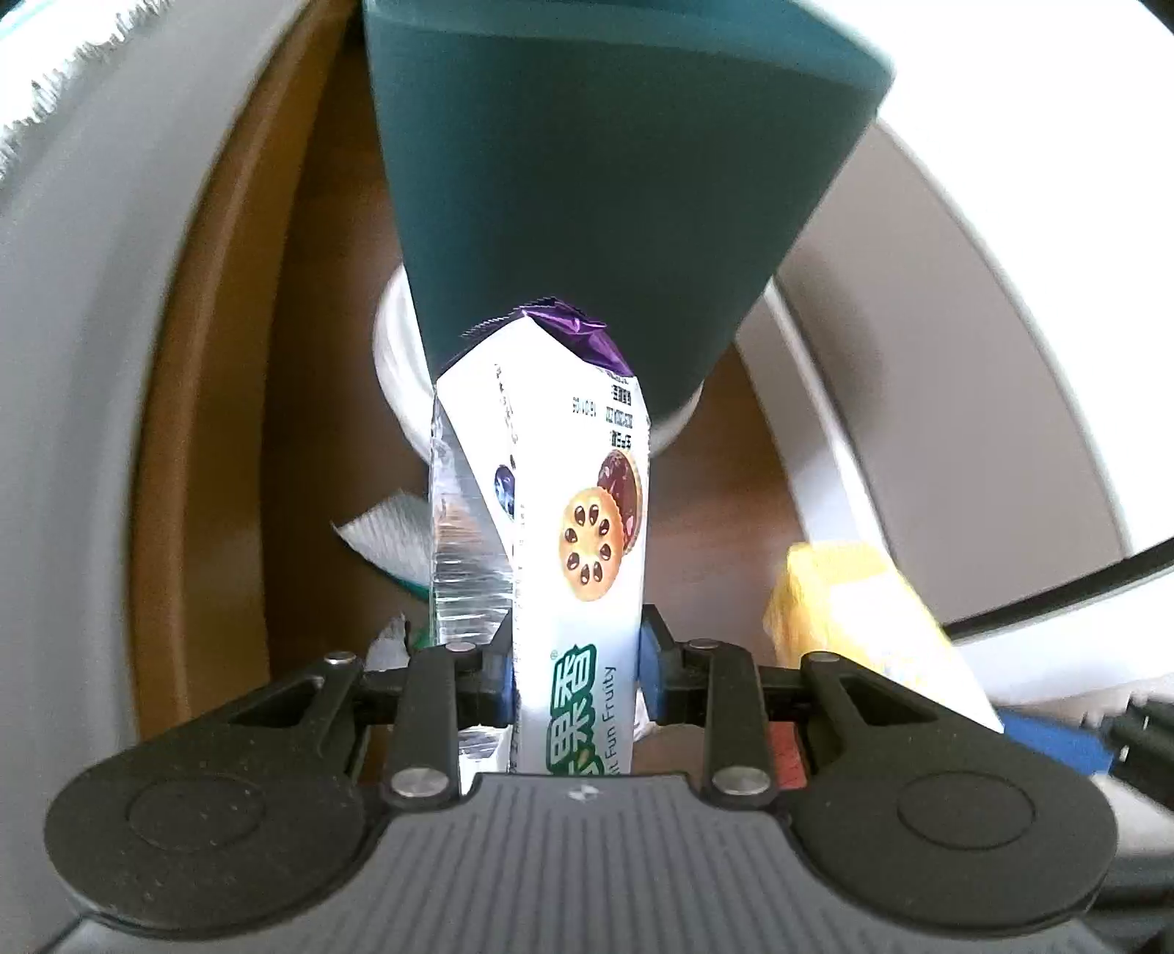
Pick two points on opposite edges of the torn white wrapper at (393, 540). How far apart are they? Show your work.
True size ≈ 8.3 cm
Endpoints: (376, 567), (422, 497)
Size in pixels = sqrt((422 - 376)^2 + (567 - 497)^2) = 84 px
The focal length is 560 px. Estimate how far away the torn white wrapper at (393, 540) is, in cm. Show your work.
Depth = focal length * true size / size in pixels = 560 * 8.3 / 84 = 55.3 cm
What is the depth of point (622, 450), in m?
0.129
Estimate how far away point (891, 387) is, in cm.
42.5
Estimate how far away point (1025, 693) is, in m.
0.315
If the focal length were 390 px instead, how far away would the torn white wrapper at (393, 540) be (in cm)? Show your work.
Depth = focal length * true size / size in pixels = 390 * 8.3 / 84 = 38.5 cm
